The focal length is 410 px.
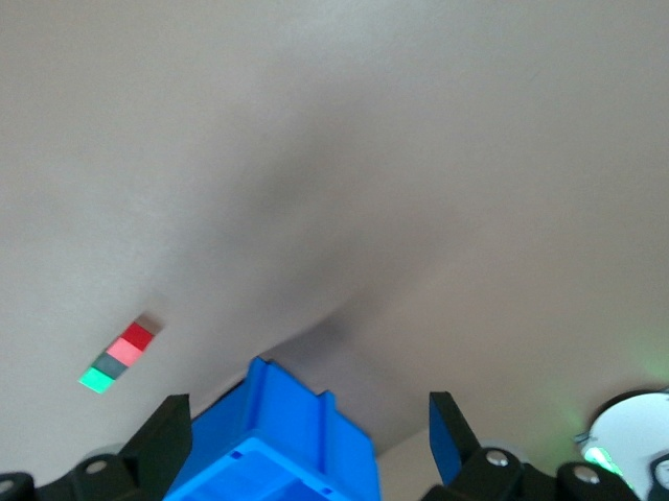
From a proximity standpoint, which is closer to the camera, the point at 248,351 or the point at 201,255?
the point at 201,255

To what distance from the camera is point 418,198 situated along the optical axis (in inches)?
18.58

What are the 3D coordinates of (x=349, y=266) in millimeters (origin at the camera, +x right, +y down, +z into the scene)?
(16, 18, 511)

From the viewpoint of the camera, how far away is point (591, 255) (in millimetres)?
507

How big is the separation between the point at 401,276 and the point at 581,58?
0.302m

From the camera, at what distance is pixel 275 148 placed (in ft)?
1.457

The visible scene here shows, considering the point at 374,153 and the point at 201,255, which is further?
the point at 201,255

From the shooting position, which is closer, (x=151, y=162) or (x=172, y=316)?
(x=151, y=162)

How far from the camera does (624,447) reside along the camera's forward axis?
0.578 meters

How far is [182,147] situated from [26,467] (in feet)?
2.102

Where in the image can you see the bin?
(283, 439)

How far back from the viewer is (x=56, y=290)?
0.524 metres

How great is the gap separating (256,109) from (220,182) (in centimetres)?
9.3

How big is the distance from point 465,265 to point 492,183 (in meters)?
0.109

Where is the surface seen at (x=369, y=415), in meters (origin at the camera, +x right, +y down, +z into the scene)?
(0.051, 0.256, 0.630)

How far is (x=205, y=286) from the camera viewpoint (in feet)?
1.714

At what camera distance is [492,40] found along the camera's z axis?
1.304 ft

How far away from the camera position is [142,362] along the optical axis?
22.78 inches
